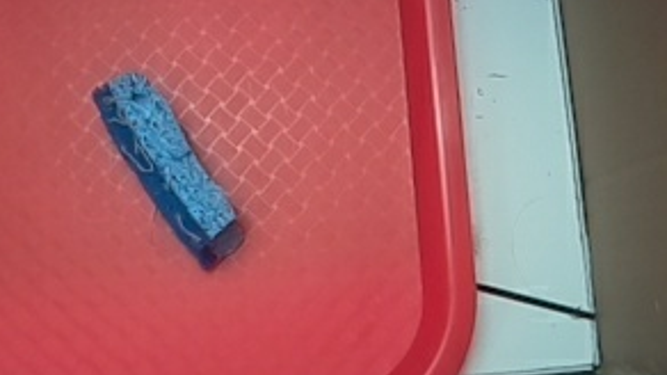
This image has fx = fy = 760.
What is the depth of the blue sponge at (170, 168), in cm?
28.0
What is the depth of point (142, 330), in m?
0.281
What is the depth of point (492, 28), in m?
0.287
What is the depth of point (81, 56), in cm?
28.8
